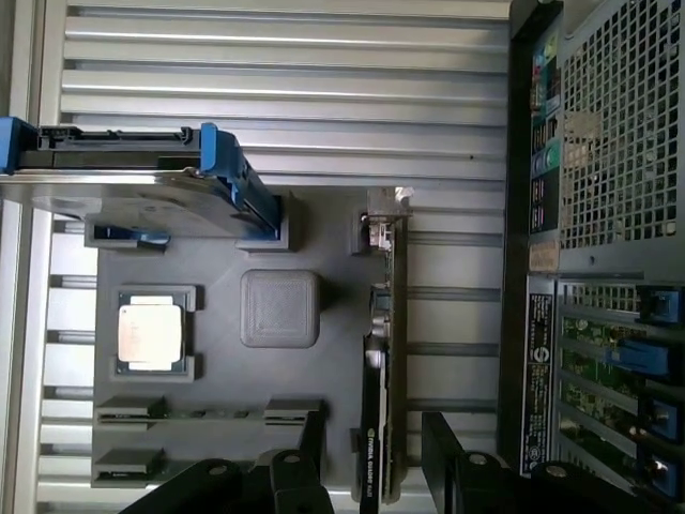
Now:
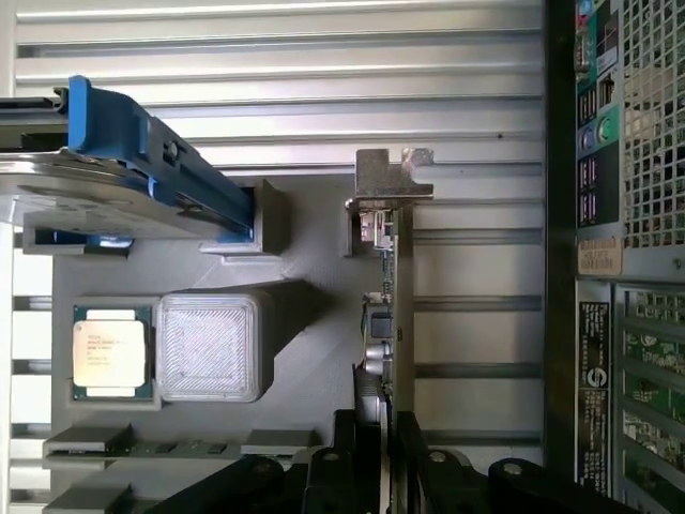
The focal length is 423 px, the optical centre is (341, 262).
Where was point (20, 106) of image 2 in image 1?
[156, 138]
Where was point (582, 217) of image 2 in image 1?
[533, 226]
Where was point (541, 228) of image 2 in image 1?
[501, 233]
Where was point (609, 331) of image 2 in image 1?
[552, 317]
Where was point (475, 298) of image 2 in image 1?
[450, 290]
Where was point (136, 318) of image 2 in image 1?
[173, 303]
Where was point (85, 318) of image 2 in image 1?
[129, 303]
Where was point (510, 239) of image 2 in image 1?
[477, 241]
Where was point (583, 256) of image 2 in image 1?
[533, 256]
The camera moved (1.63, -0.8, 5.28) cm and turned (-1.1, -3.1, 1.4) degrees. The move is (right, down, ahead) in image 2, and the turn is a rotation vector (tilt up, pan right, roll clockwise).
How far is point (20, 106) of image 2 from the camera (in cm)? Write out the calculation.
Same point in image 1: (156, 138)
Lens distortion: small
With the camera's turn undone = (156, 138) rotated by (1.1, 3.1, -1.4) degrees = (179, 136)
Parallax in x = 179 - 20 = 159 px
Pixels from centre = 179 - 341 = -162 px
Depth = (focal length × move right - pixels from centre × move ahead) / parallax = (423 × 1.63 - (-162) × 5.28) / 159 = (689.49 - (-855.36)) / 159 = 1544.85 / 159 = 9.7 cm
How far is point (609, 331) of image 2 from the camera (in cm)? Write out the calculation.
Same point in image 1: (552, 317)
Lens distortion: small
With the camera's turn undone = (552, 317) rotated by (1.1, 3.1, -1.4) degrees = (582, 305)
Parallax in x = 582 - 609 = -27 px
Pixels from centre = 582 - 341 = 241 px
Depth = (focal length × move right - pixels from centre × move ahead) / parallax = (423 × 1.63 - 241 × 5.28) / (-27) = (689.49 - 1272.48) / (-27) = -582.99 / (-27) = 21.6 cm
